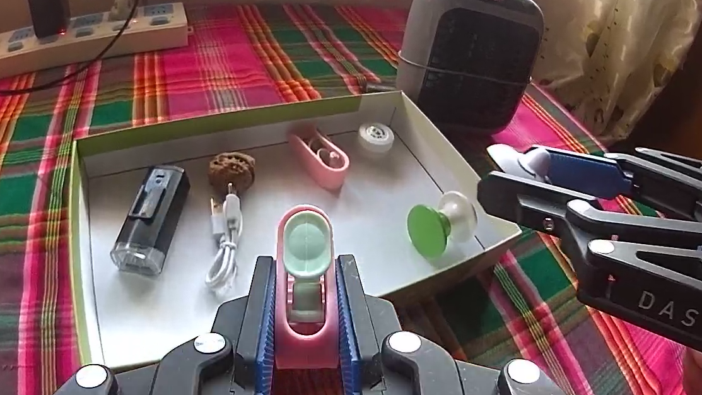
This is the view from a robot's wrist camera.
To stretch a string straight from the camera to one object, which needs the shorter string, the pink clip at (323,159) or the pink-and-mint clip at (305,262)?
The pink-and-mint clip.
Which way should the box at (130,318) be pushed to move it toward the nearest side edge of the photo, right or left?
Left.
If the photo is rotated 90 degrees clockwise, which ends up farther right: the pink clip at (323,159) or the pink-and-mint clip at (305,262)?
The pink clip.
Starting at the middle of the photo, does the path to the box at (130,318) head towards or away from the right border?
Away from.
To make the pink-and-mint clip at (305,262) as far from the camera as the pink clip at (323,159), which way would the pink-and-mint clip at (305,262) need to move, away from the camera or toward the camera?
Away from the camera.
